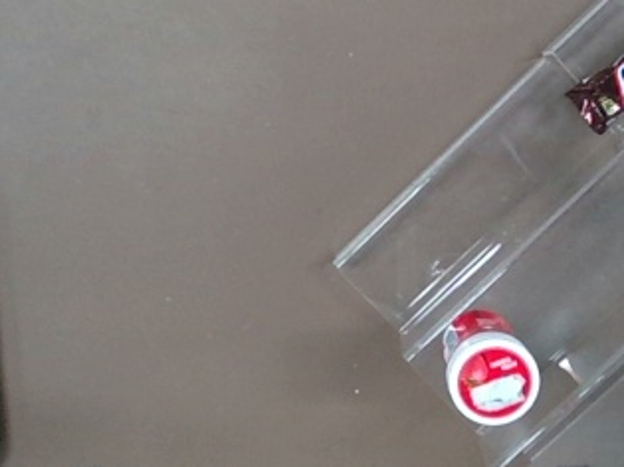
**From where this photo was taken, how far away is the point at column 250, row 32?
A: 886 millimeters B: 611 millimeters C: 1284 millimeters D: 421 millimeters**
B

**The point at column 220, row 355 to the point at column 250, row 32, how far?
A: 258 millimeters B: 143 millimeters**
A

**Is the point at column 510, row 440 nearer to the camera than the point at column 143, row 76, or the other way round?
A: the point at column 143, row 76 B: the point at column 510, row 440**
B

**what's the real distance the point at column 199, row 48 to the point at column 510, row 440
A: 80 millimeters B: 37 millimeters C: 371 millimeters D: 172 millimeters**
C

